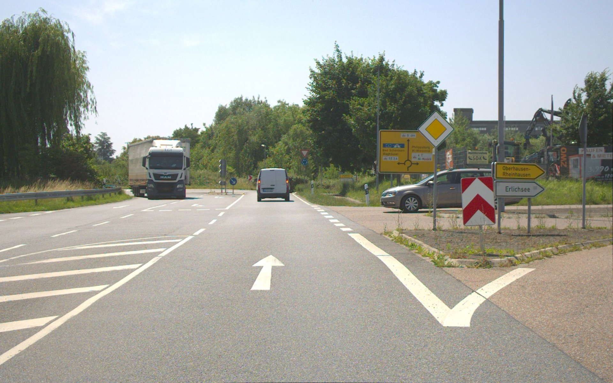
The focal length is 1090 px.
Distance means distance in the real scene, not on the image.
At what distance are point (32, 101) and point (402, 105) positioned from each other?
2729 centimetres

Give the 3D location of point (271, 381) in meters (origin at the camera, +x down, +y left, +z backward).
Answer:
(1.42, 0.24, -8.07)

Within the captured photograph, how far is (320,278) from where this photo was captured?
50.2ft

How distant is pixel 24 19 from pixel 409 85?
27.8m

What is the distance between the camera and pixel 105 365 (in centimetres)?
878

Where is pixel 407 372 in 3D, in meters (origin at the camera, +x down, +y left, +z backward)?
(1.42, -0.80, -8.46)

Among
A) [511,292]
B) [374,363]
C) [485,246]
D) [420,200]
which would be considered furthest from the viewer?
[420,200]

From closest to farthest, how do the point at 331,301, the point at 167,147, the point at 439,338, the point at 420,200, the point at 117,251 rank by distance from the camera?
1. the point at 439,338
2. the point at 331,301
3. the point at 117,251
4. the point at 420,200
5. the point at 167,147

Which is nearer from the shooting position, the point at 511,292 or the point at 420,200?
the point at 511,292

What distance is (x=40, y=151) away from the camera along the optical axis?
7508 centimetres

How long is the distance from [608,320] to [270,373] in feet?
14.2

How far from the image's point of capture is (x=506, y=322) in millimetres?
10991

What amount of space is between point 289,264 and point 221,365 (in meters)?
8.56

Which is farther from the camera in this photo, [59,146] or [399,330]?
[59,146]

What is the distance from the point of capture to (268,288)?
1417 cm

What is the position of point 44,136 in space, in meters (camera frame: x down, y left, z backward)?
(-3.64, 18.51, -77.78)

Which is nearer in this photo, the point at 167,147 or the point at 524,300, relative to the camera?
the point at 524,300

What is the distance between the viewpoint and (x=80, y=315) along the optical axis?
1159cm

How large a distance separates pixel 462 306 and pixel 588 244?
348 inches

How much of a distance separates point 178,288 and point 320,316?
3.23 metres

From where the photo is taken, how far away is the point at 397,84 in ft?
231

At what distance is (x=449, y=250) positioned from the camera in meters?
18.9

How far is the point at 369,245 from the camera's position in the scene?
2166cm
